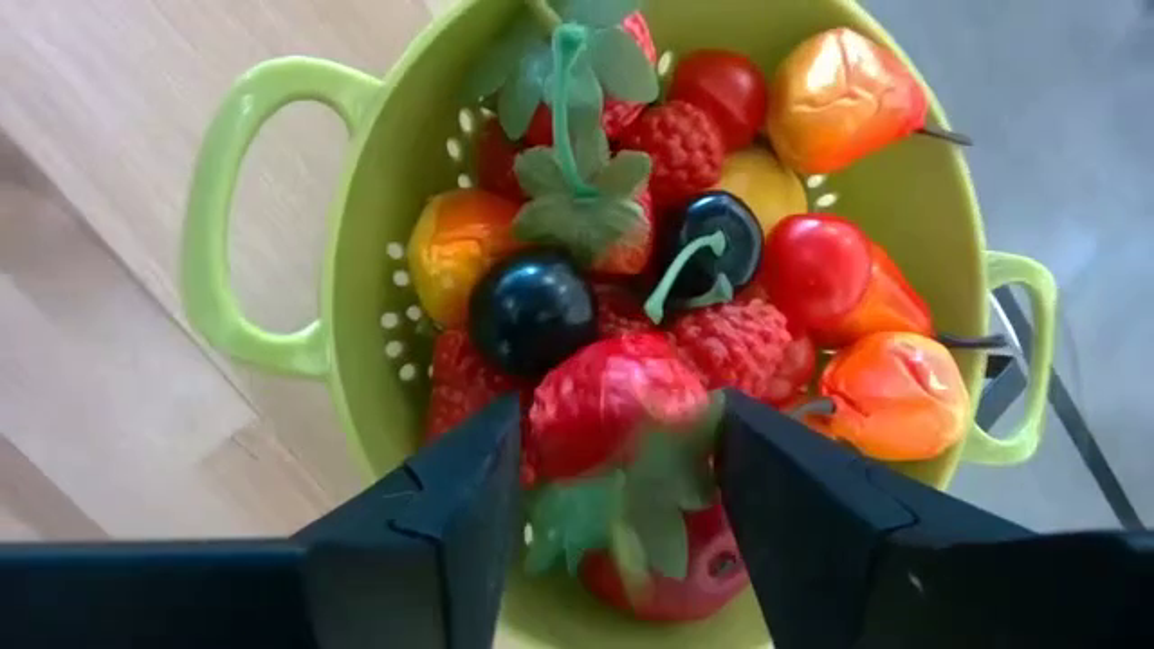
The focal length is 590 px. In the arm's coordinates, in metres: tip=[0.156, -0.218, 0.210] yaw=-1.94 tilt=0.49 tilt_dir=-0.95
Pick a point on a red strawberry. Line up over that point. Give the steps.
Red strawberry: at (613, 406)
Where the gripper would land: (631, 420)
Error right in the picture ≈ -0.007 m
Error up in the picture ≈ 0.004 m
Picture right, in the arm's axes = (cos(yaw), sin(yaw)) = (cos(-1.94), sin(-1.94)) = (-0.361, -0.933)
Picture up, in the arm's axes = (-sin(yaw), cos(yaw)) = (0.933, -0.361)
Move = error right × picture right + error up × picture up = -0.007 × (-0.361, -0.933) + 0.004 × (0.933, -0.361) = (0.006, 0.005) m
Target = tip + move = (0.156, -0.218) + (0.006, 0.005) = (0.162, -0.213) m
Distance to move = √(0.006² + 0.005²) = 0.008 m
Lined up before the move (within 0.02 m)? 0.008 < 0.02, so yes
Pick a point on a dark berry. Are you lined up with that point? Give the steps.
Dark berry: at (531, 312)
Where the gripper would land: (631, 420)
Error right in the picture ≈ -0.018 m
Error up in the picture ≈ 0.020 m
Picture right, in the arm's axes = (cos(yaw), sin(yaw)) = (cos(-1.94), sin(-1.94)) = (-0.361, -0.933)
Picture up, in the arm's axes = (-sin(yaw), cos(yaw)) = (0.933, -0.361)
Move = error right × picture right + error up × picture up = -0.018 × (-0.361, -0.933) + 0.020 × (0.933, -0.361) = (0.025, 0.010) m
Target = tip + move = (0.156, -0.218) + (0.025, 0.010) = (0.181, -0.208) m
Distance to move = √(0.025² + 0.010²) = 0.027 m
Lined up (within 0.02 m)? 0.027 ≥ 0.02, so no
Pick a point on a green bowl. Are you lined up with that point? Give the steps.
Green bowl: at (361, 233)
Where the gripper would land: (631, 420)
Error right in the picture ≈ -0.049 m
Error up in the picture ≈ 0.035 m
Picture right, in the arm's axes = (cos(yaw), sin(yaw)) = (cos(-1.94), sin(-1.94)) = (-0.361, -0.933)
Picture up, in the arm's axes = (-sin(yaw), cos(yaw)) = (0.933, -0.361)
Move = error right × picture right + error up × picture up = -0.049 × (-0.361, -0.933) + 0.035 × (0.933, -0.361) = (0.050, 0.033) m
Target = tip + move = (0.156, -0.218) + (0.050, 0.033) = (0.206, -0.185) m
Distance to move = √(0.050² + 0.033²) = 0.060 m
Lined up (within 0.02 m)? 0.060 ≥ 0.02, so no
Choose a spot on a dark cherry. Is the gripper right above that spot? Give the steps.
Dark cherry: at (718, 233)
Where the gripper would land: (631, 420)
Error right in the picture ≈ 0.019 m
Error up in the picture ≈ 0.036 m
Picture right, in the arm's axes = (cos(yaw), sin(yaw)) = (cos(-1.94), sin(-1.94)) = (-0.361, -0.933)
Picture up, in the arm's axes = (-sin(yaw), cos(yaw)) = (0.933, -0.361)
Move = error right × picture right + error up × picture up = 0.019 × (-0.361, -0.933) + 0.036 × (0.933, -0.361) = (0.027, -0.031) m
Target = tip + move = (0.156, -0.218) + (0.027, -0.031) = (0.183, -0.249) m
Distance to move = √(0.027² + (-0.031)²) = 0.041 m
Lined up (within 0.02 m)? 0.041 ≥ 0.02, so no
